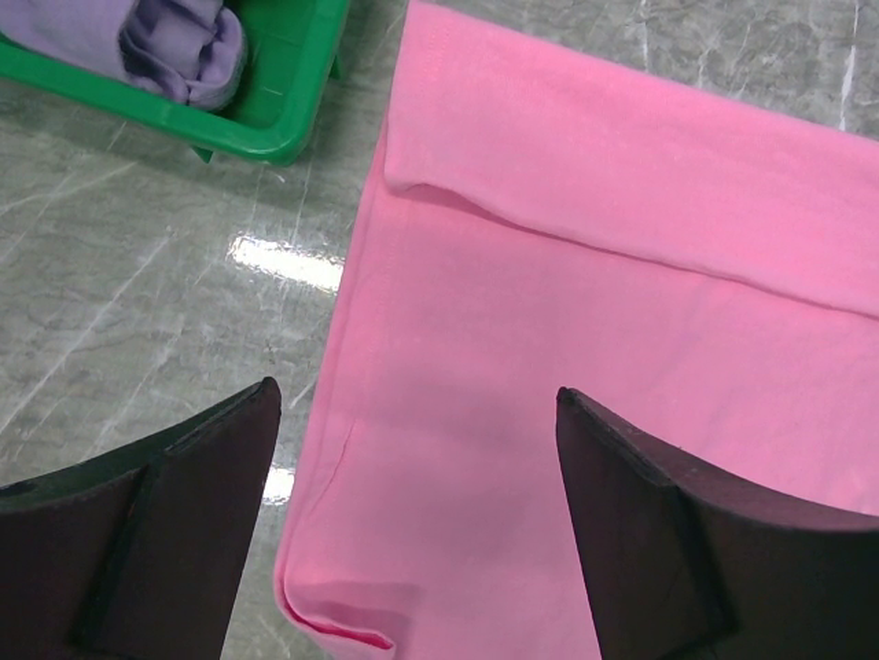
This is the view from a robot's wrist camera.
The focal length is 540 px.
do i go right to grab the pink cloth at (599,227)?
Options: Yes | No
Yes
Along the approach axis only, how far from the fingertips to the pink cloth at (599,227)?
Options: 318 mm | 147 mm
147 mm
